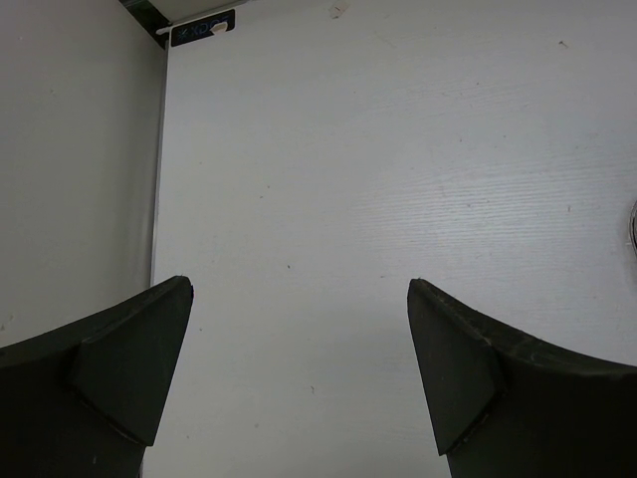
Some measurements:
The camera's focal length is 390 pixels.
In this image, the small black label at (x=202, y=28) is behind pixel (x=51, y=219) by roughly 13.0 cm.
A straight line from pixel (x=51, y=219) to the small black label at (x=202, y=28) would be 34.6 cm long.
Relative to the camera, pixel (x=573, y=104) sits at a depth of 38.7 cm.
